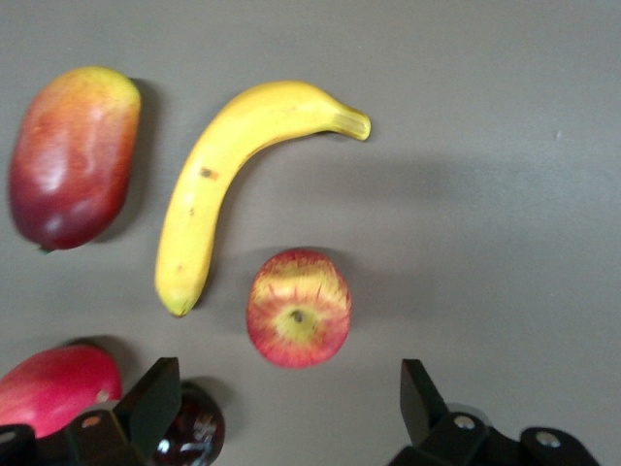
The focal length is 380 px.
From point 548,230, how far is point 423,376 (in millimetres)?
213

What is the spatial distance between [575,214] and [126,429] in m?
0.318

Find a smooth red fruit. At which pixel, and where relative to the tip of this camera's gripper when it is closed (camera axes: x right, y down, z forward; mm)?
[49,389], offset (-155, 33, 69)

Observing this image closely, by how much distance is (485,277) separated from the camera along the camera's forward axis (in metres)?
0.290

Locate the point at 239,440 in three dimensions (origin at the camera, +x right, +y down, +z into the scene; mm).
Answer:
(-61, 167, 308)

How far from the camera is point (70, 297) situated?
28.5cm

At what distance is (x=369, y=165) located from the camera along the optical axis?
0.275 m

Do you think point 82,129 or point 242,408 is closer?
point 82,129

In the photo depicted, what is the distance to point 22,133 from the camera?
0.219 meters

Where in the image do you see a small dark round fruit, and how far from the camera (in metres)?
(194,433), 0.254 metres

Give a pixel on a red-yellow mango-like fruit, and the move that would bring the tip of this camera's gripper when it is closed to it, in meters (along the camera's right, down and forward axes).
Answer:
[73, 156], offset (-0.131, -0.109, 0.054)

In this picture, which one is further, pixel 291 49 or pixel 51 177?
pixel 291 49

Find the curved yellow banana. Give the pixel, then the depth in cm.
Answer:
(229, 175), 24.1 cm

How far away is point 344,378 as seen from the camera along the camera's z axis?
301 millimetres

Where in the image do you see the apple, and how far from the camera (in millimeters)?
[299, 309], 229 millimeters

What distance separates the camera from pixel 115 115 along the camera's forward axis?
22.8 cm

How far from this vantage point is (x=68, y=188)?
0.727 ft

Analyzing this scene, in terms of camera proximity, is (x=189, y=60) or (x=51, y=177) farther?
(x=189, y=60)

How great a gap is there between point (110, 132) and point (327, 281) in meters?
0.161

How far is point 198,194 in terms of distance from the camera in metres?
0.238

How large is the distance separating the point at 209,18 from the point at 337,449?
344 millimetres

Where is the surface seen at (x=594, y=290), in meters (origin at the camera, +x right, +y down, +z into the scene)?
(0.221, 0.042, 0.294)
